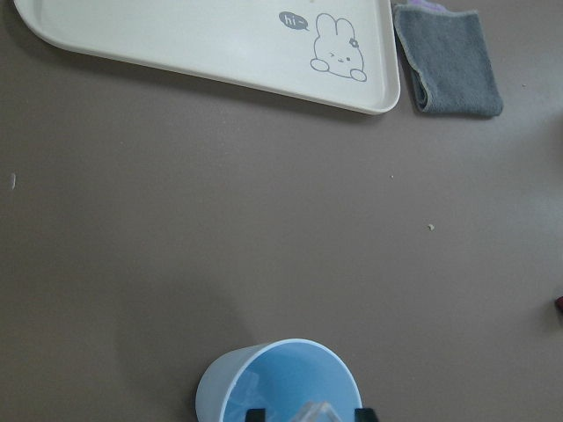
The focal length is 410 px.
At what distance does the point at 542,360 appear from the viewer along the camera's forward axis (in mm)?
397

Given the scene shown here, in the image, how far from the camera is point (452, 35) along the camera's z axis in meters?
0.440

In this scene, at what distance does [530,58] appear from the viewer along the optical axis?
0.516m

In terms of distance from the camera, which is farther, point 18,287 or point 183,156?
point 183,156

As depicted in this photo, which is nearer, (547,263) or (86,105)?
(86,105)

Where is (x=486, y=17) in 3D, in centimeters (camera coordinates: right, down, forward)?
(24.7, -23.8, 49.4)

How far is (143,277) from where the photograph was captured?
0.839 ft

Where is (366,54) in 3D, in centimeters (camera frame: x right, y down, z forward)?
(8.0, -14.9, 38.6)

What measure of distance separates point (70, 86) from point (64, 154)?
4.7 centimetres

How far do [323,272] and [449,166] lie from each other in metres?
0.186

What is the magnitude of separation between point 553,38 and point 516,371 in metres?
0.454

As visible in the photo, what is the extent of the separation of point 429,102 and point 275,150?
6.83 inches

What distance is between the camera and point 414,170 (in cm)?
38.1

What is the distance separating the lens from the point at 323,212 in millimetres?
326

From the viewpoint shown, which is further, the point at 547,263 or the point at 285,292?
the point at 547,263

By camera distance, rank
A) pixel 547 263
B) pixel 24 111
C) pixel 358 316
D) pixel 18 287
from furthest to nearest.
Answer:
pixel 547 263 → pixel 358 316 → pixel 24 111 → pixel 18 287

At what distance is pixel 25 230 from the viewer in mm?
234

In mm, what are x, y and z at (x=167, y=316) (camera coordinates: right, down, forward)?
(-72, 64, 256)

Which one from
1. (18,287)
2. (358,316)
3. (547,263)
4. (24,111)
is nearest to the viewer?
(18,287)

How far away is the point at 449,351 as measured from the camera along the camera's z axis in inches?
13.72

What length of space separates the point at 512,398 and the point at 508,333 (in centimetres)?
5.7

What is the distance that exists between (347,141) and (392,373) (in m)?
0.192

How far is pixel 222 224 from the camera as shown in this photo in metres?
0.286
